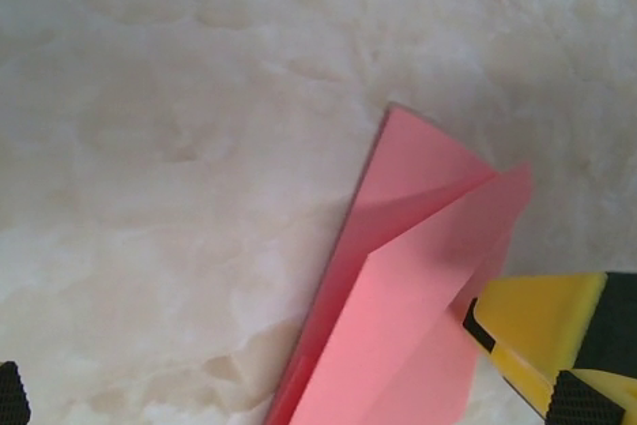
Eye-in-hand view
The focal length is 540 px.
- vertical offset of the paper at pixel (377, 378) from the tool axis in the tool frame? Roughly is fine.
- The gripper's vertical error to the paper at pixel (377, 378), expressed in its own frame, is 3 in down.
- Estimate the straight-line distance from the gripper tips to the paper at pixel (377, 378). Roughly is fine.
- The distance separating the paper at pixel (377, 378) from the fingertips is 5 in.
